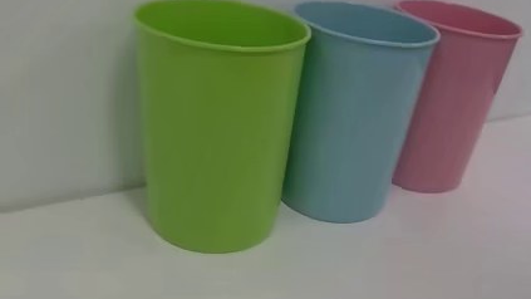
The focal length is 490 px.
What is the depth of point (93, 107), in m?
0.527
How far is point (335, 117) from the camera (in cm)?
52.5
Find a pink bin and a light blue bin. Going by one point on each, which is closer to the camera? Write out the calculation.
Pink bin: at (461, 82), depth ≈ 60.1 cm
Light blue bin: at (360, 84), depth ≈ 50.2 cm
Comparison: 50.2 < 60.1
Closer: light blue bin
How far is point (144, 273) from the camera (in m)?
0.489
